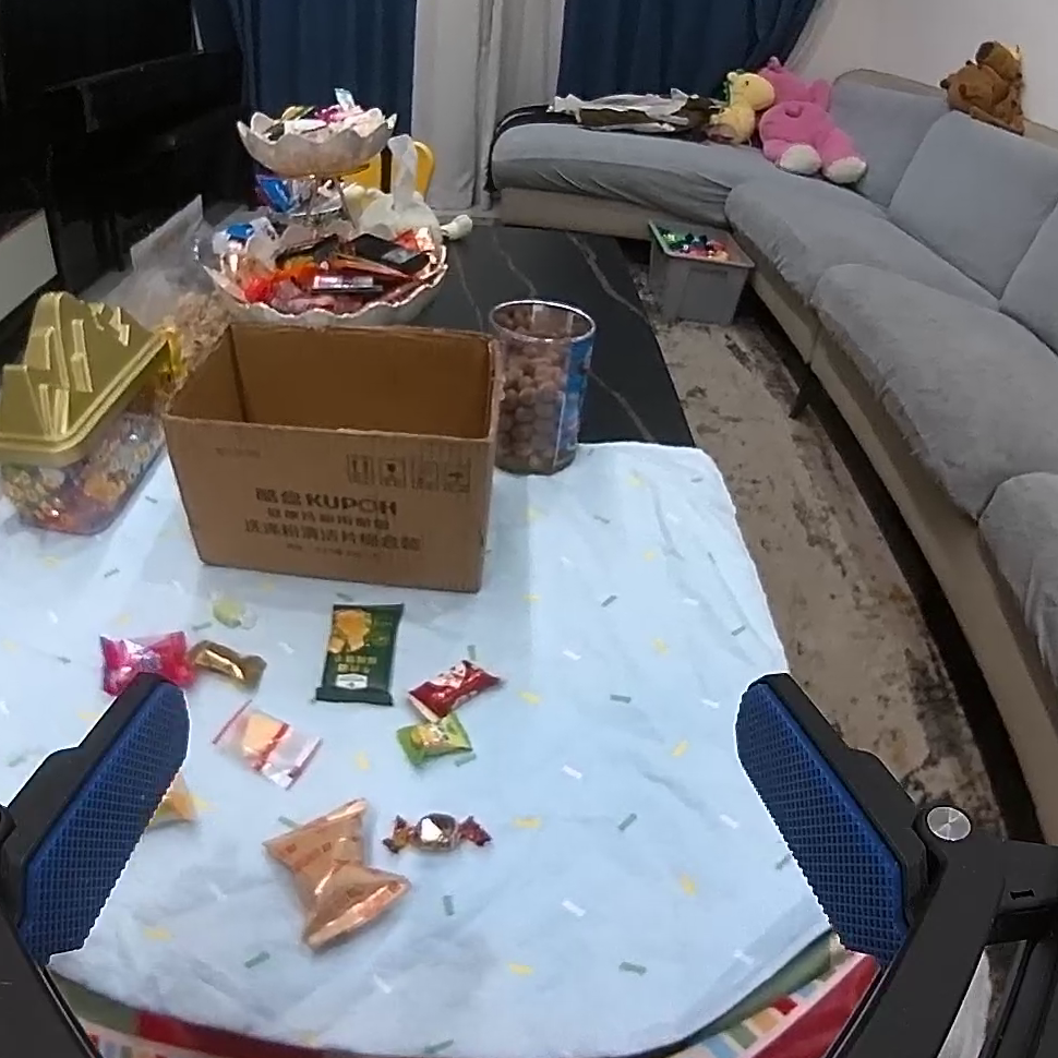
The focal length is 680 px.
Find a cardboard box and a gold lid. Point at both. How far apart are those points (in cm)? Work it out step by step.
Cardboard box: at (322, 452), depth ≈ 43.3 cm
Gold lid: at (85, 353), depth ≈ 52.3 cm
Offset across the image ≈ 25.9 cm
Depth offset = 52.3 − 43.3 = 9.0 cm
Straight-line distance = √(offset across the image² + depth offset²) = √(25.9² + 9.0²) = 27.4 cm
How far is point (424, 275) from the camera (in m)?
0.72
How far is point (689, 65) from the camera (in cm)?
227.9
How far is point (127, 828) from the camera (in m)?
0.08
